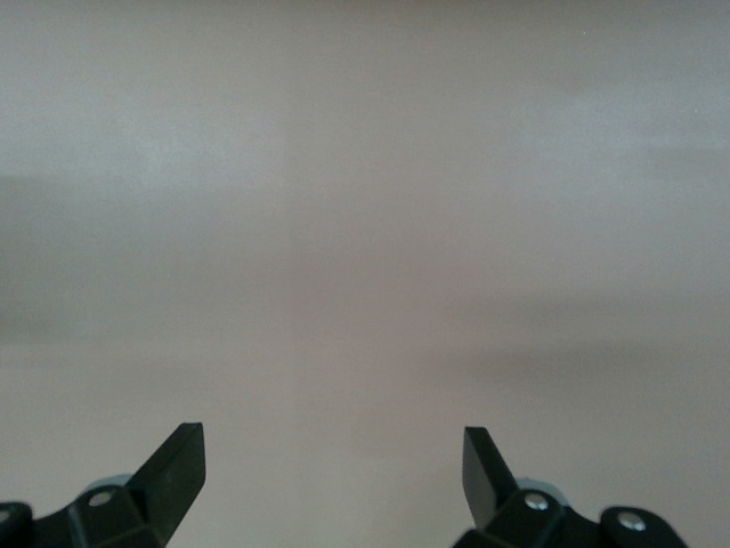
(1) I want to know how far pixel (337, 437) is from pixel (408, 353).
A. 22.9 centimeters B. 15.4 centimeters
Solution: B. 15.4 centimeters
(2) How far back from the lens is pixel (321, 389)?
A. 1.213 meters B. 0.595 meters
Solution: B. 0.595 meters
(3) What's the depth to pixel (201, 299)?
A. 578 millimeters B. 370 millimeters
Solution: A. 578 millimeters
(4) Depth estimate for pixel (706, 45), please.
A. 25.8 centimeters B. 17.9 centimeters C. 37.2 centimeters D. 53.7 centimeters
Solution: D. 53.7 centimeters
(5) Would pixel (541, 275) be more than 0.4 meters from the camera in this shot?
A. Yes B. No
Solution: A. Yes
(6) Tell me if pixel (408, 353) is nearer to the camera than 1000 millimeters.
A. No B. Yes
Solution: B. Yes
